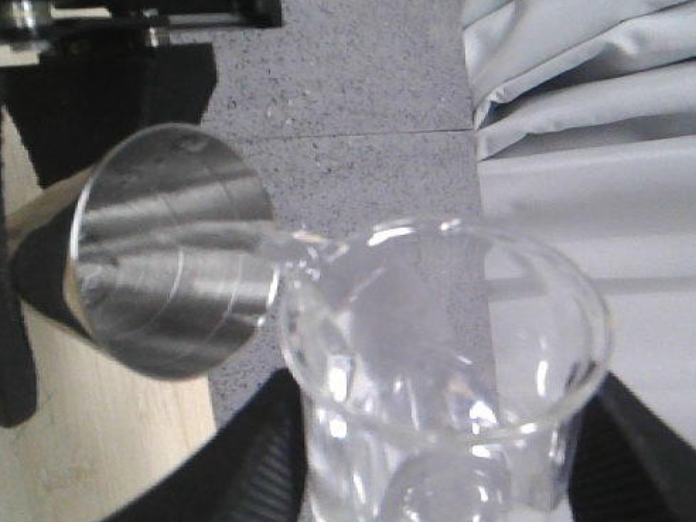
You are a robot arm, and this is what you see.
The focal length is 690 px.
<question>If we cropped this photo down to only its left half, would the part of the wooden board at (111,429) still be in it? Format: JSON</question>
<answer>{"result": "yes"}</answer>
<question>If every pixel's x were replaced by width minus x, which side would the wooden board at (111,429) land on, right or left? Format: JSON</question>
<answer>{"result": "right"}</answer>
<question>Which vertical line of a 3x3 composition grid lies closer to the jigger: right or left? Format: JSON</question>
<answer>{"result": "left"}</answer>
